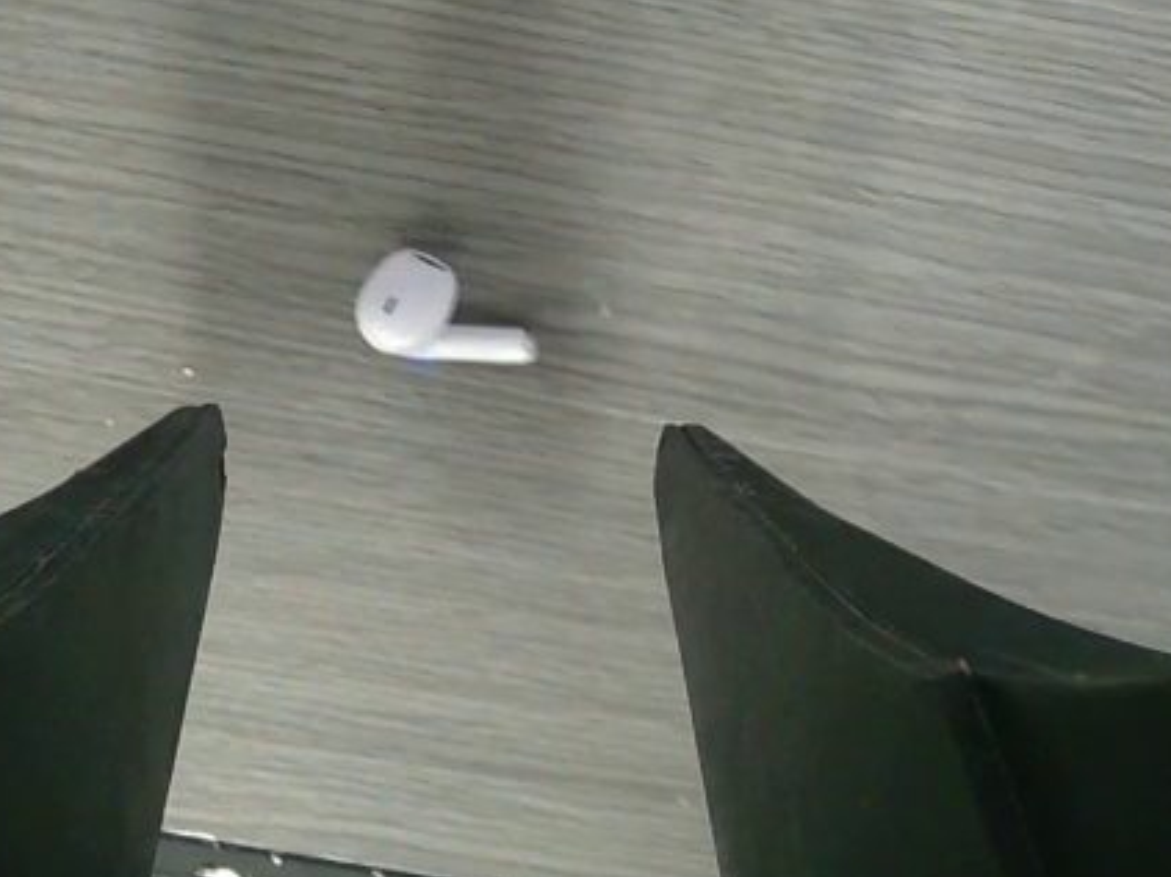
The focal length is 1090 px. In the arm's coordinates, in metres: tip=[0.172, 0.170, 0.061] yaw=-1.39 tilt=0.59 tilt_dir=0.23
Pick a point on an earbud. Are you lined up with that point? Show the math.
Earbud: pixel (405, 308)
Spot straight below the gripper: (446, 358)
Gap right in the picture ≈ -0.007 m
Gap up in the picture ≈ 0.010 m
Picture right, in the arm's axes = (cos(yaw), sin(yaw)) = (cos(-1.39), sin(-1.39)) = (0.180, -0.984)
Picture up, in the arm's axes = (-sin(yaw), cos(yaw)) = (0.984, 0.180)
Move = gap right * picture right + gap up * picture up = -0.007 * (0.180, -0.984) + 0.010 * (0.984, 0.180) = (0.009, 0.009) m
Goal = tip + move = (0.172, 0.170) + (0.009, 0.009) = (0.181, 0.179) m
Distance to move = sqrt(0.009^2 + 0.009^2) = 0.013 m
Lined up (within 0.02 m)? 0.013 < 0.02, so yes
